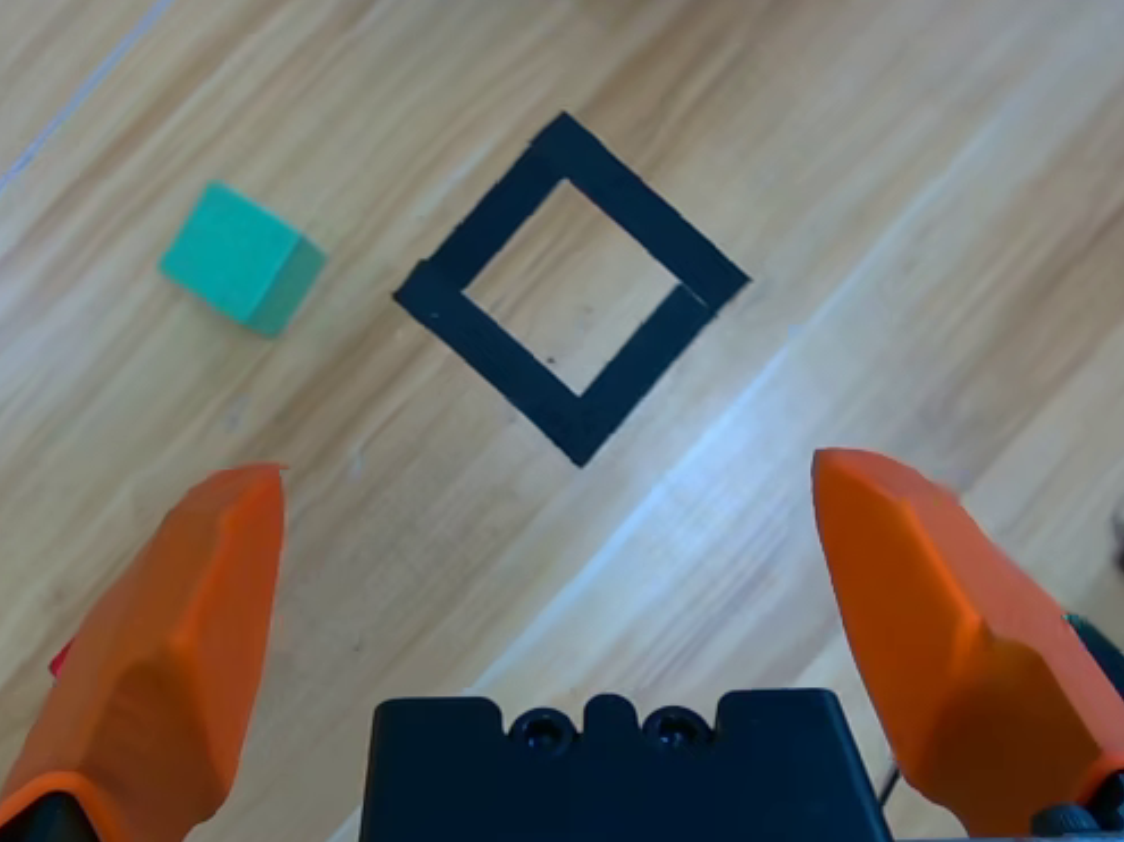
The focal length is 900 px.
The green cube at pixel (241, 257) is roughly 5.1 centimeters across.
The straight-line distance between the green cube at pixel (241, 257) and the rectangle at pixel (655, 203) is 16.2 centimeters.
